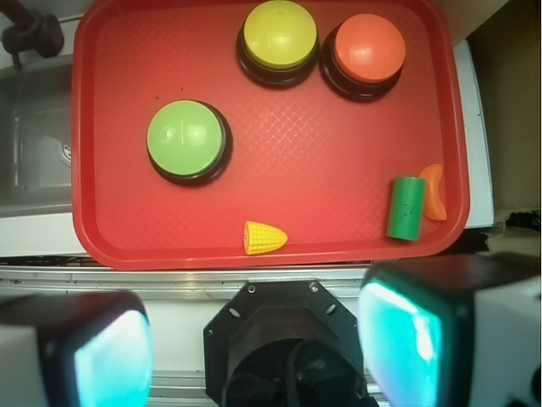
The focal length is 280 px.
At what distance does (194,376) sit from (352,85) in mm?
357

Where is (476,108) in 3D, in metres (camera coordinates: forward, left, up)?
(0.321, -0.269, 0.121)

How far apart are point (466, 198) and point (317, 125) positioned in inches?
7.07

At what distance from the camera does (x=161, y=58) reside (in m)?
0.311

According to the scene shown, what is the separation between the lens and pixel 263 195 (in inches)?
12.06

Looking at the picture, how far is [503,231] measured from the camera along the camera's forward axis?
300 millimetres

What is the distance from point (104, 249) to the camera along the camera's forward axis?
0.297m

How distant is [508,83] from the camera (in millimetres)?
282

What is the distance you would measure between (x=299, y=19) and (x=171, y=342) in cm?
36.6

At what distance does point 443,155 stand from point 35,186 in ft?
1.540

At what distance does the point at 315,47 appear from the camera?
0.939 ft

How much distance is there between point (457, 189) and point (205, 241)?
0.281m

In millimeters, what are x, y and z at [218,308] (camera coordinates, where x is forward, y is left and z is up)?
(303, 42, -110)

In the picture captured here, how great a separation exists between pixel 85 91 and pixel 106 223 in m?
0.151

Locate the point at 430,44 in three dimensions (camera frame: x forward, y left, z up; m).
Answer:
(0.314, -0.208, 0.196)

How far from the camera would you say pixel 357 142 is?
1.015 feet

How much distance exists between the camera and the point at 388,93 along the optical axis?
0.311 meters

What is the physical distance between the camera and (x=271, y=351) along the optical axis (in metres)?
0.202
